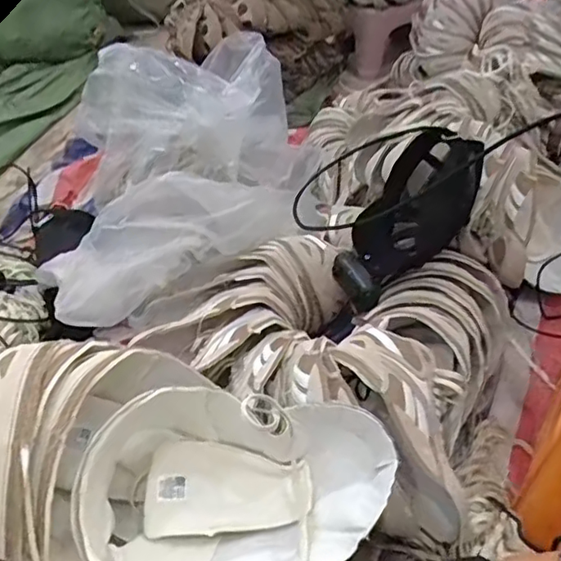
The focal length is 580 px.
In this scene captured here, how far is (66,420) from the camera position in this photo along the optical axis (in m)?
0.45

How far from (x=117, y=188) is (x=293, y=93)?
2.055 ft

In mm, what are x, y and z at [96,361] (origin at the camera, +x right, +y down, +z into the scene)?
(-160, 70, 502)

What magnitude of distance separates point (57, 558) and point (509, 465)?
1.933 feet

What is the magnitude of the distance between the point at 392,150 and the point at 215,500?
24.48 inches

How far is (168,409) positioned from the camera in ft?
1.73

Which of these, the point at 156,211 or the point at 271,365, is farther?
the point at 156,211

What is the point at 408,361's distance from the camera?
69.4cm

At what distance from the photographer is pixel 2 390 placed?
44.5 cm

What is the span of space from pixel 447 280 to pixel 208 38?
2.884 feet

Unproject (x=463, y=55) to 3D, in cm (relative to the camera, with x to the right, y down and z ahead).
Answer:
(33.4, -41.2, 105.0)

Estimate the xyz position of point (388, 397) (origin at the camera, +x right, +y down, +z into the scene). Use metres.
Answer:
(0.124, 0.135, 0.667)

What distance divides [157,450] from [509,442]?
52.8 cm

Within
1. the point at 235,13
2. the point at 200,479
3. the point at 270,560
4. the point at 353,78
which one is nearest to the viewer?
the point at 270,560

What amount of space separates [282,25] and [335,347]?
0.88 meters

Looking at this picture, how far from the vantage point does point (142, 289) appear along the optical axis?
889 millimetres

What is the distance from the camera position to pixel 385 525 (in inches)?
24.55

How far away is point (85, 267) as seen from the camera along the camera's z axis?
84.4 centimetres

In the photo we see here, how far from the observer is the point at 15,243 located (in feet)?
3.81

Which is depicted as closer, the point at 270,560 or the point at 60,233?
the point at 270,560

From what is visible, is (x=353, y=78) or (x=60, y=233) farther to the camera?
(x=353, y=78)

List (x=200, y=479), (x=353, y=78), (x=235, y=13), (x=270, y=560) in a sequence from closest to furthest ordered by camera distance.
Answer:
1. (x=270, y=560)
2. (x=200, y=479)
3. (x=235, y=13)
4. (x=353, y=78)

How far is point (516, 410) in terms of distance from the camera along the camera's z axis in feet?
2.75
